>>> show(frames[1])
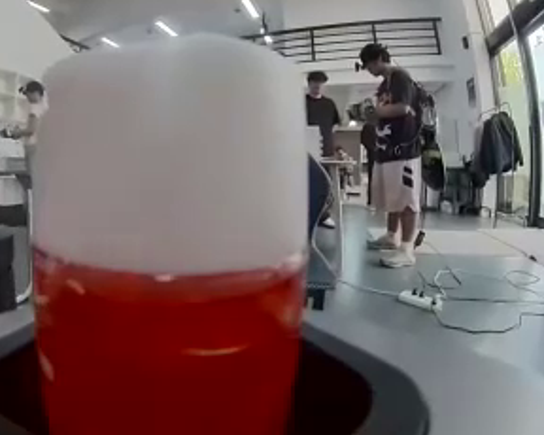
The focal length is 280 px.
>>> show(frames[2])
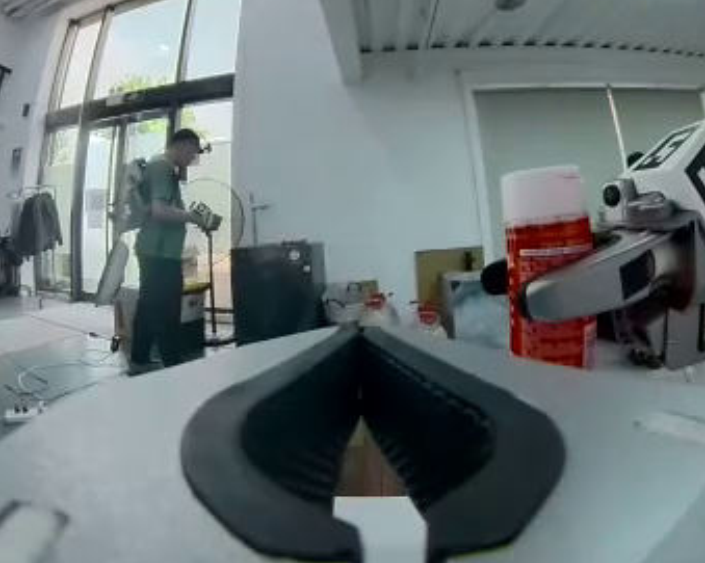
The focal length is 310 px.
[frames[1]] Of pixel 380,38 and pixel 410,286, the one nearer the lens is pixel 410,286.
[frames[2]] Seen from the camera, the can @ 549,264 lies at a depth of 0.17 m.
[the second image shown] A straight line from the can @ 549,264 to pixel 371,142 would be 2.87 m long.
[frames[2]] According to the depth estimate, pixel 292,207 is 2.89 m from the camera.
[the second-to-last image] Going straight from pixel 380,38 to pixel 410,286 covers 5.32 m.
